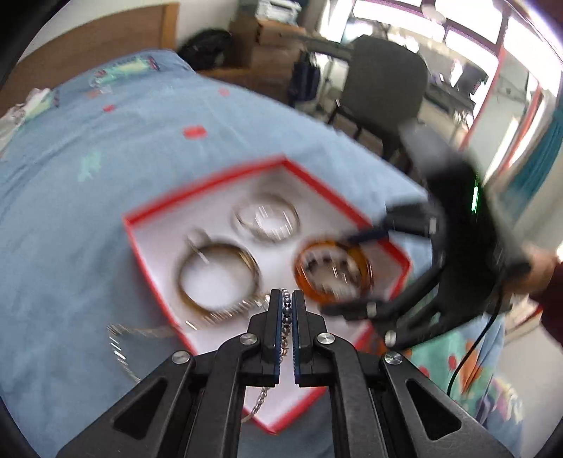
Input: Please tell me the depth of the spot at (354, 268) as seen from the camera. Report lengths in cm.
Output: 21.2 centimeters.
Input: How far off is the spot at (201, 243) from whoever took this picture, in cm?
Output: 19.5 centimeters.
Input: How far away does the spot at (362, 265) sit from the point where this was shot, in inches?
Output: 8.2 inches.
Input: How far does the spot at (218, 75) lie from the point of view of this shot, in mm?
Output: 1078 millimeters.
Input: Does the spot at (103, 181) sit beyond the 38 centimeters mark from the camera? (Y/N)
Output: N.
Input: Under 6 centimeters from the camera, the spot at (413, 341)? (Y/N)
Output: N.
